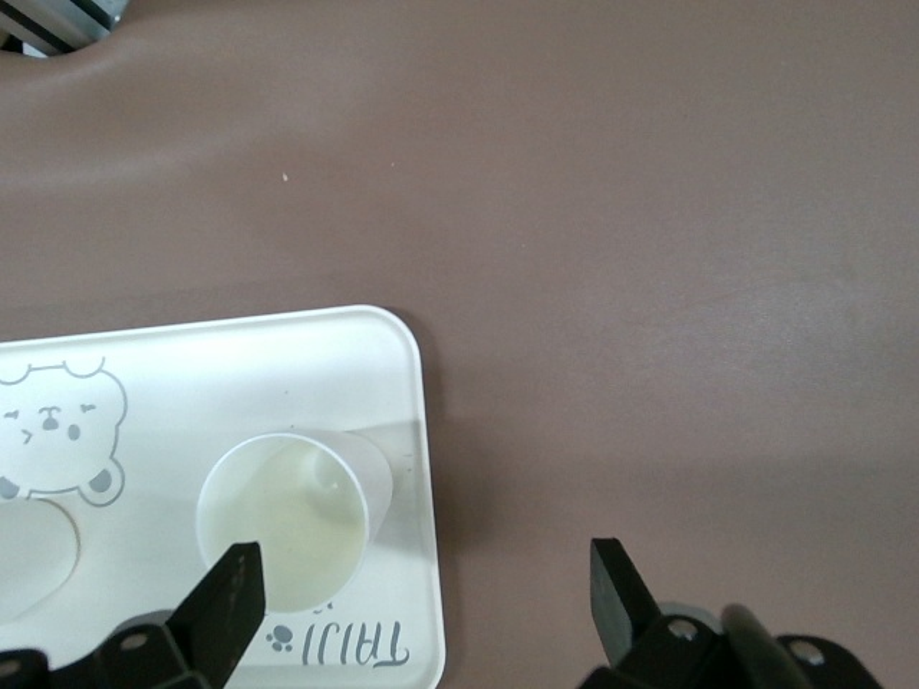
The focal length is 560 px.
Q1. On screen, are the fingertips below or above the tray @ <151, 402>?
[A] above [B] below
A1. B

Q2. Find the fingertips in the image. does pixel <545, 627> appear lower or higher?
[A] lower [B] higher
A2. A

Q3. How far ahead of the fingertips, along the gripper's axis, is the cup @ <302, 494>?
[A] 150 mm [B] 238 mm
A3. A

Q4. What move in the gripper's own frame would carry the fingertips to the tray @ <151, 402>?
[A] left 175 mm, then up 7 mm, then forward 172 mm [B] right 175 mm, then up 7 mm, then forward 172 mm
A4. A

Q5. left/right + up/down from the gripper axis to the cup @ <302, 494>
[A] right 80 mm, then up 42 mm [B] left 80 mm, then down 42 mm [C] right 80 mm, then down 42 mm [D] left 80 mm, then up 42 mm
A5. B

